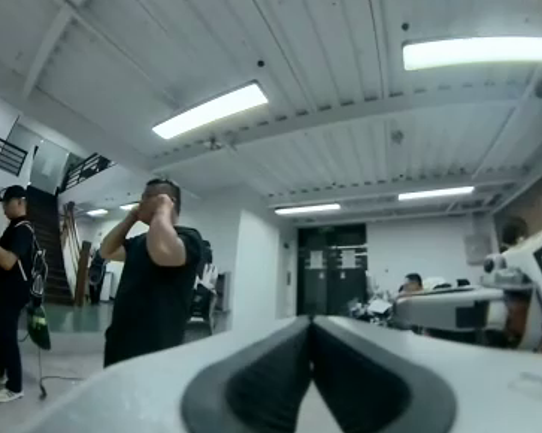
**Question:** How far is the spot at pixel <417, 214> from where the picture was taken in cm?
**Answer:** 420 centimetres

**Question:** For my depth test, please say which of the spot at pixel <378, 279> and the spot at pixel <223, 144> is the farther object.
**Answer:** The spot at pixel <378, 279>

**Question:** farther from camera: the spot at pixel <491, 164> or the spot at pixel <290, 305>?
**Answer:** The spot at pixel <290, 305>

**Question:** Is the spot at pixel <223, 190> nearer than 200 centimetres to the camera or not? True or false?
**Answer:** False

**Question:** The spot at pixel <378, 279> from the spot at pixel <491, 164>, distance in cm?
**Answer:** 320 centimetres

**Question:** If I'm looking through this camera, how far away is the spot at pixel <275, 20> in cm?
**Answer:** 131 centimetres

